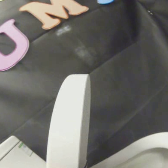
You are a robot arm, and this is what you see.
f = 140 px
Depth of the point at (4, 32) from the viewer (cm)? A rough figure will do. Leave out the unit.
66
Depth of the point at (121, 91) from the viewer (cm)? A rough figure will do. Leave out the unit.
73
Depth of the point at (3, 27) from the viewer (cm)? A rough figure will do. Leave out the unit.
66
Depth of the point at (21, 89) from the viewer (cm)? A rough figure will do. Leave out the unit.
66
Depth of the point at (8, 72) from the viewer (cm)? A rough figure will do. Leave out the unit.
66
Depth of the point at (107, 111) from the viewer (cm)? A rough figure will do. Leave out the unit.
69
